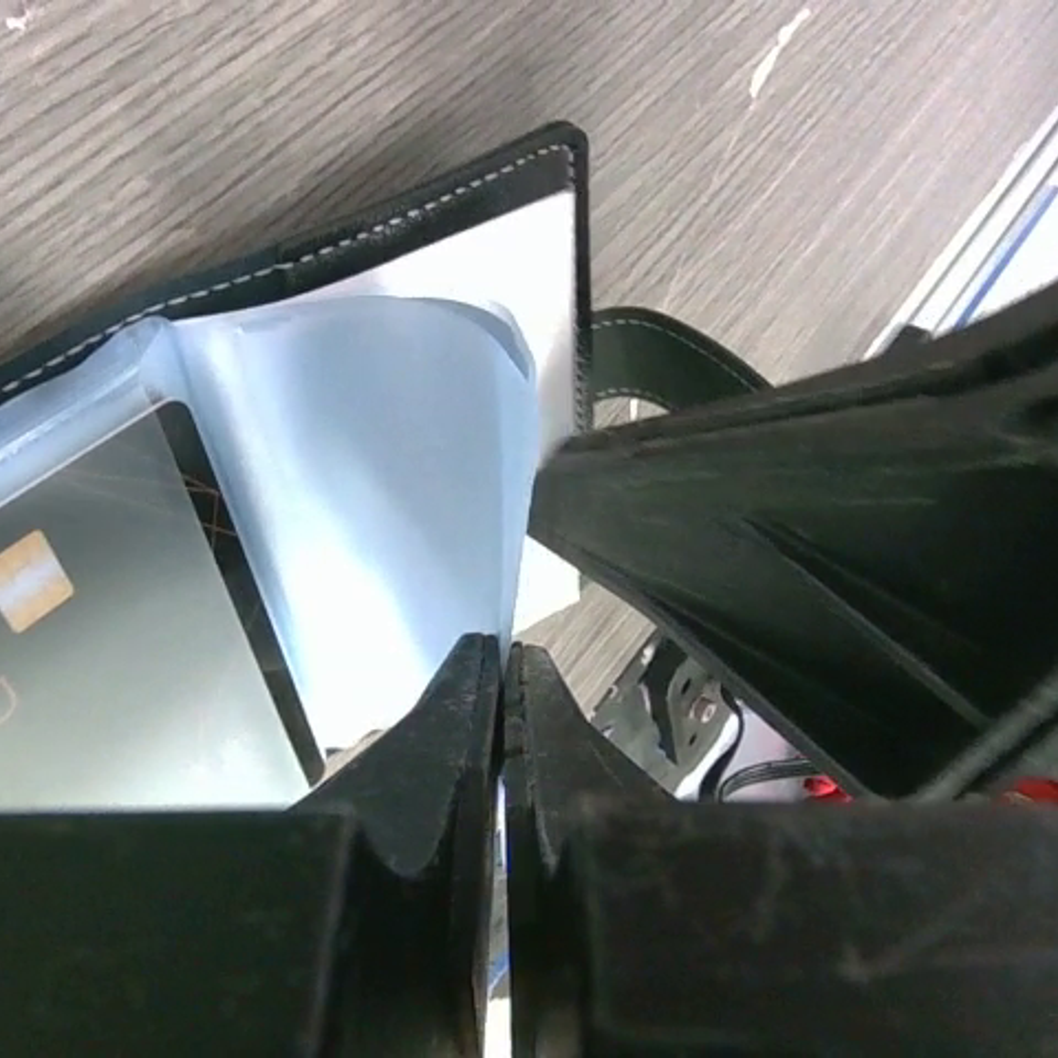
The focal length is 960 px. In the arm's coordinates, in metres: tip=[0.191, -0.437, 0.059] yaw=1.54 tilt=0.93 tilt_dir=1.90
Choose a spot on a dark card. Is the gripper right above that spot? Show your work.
Dark card: pixel (34, 677)
Spot straight below the gripper: (346, 571)
Gap right in the picture: about -0.054 m
Gap up in the picture: about 0.013 m, after correcting for the viewing angle (in raw pixels, the point is below the landing spot)
Picture right, in the arm's axes = (cos(yaw), sin(yaw)) = (cos(1.54), sin(1.54)) = (0.031, 1.000)
Picture up, in the arm's axes = (-sin(yaw), cos(yaw)) = (-1.000, 0.031)
Move = gap right * picture right + gap up * picture up = -0.054 * (0.031, 1.000) + 0.013 * (-1.000, 0.031) = (-0.015, -0.054) m
New position = tip + move = (0.191, -0.437) + (-0.015, -0.054) = (0.176, -0.491) m
Distance to move = sqrt((-0.015)^2 + (-0.054)^2) = 0.056 m
Lined up (within 0.02 m)? 0.056 >= 0.02, so no
